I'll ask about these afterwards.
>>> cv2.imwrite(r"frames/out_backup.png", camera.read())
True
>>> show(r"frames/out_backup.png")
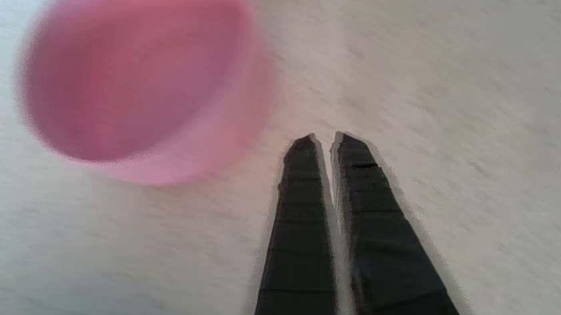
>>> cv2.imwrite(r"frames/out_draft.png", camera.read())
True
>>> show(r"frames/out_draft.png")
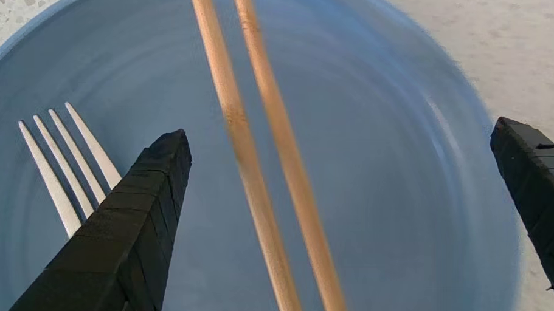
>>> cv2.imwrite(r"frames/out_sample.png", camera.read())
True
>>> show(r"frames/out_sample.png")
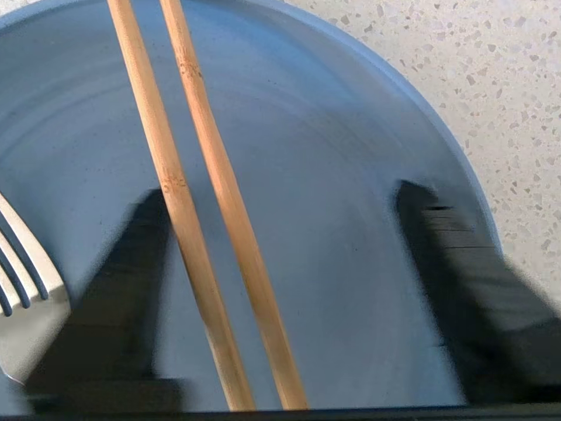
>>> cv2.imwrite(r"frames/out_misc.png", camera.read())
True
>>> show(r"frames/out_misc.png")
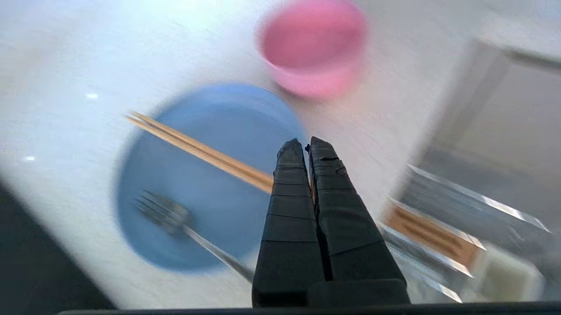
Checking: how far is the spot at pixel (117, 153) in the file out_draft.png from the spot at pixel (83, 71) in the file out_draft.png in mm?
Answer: Close to 33 mm.
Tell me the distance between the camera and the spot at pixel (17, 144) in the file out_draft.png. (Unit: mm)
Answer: The camera is 151 mm from the spot at pixel (17, 144) in the file out_draft.png.
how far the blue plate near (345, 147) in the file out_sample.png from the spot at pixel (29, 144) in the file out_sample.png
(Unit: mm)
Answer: Estimated: 108 mm.
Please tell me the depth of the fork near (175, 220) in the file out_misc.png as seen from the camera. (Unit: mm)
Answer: 245 mm from the camera.
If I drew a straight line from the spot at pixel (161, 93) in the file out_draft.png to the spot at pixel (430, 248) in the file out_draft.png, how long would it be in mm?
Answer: About 123 mm.
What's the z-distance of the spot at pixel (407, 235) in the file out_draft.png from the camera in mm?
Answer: Looks like 153 mm.
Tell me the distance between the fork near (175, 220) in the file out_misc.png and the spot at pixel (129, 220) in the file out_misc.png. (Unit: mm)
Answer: Close to 38 mm.
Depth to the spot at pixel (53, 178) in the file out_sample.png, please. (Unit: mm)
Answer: It's 123 mm away.
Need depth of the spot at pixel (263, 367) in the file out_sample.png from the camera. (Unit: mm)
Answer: Maybe 130 mm.
